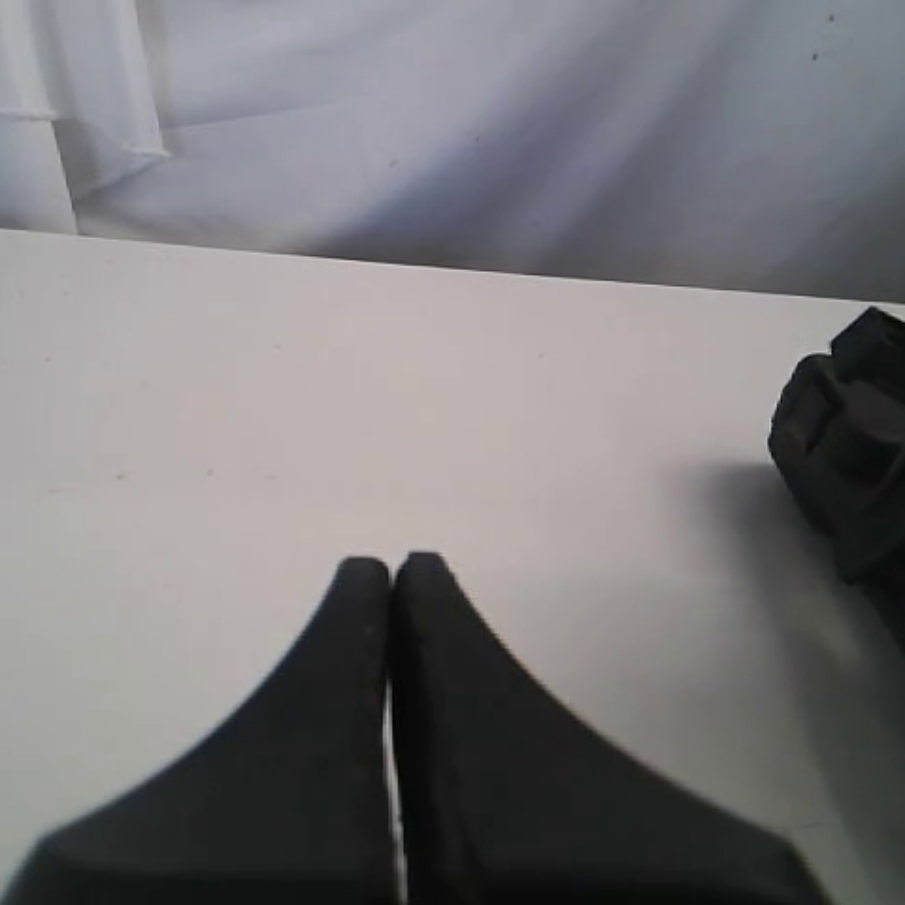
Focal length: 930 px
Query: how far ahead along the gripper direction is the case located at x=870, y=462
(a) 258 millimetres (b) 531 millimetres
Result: a
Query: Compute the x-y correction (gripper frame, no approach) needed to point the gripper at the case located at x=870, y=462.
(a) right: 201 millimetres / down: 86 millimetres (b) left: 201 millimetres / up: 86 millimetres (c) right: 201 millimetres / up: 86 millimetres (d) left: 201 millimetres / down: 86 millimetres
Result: a
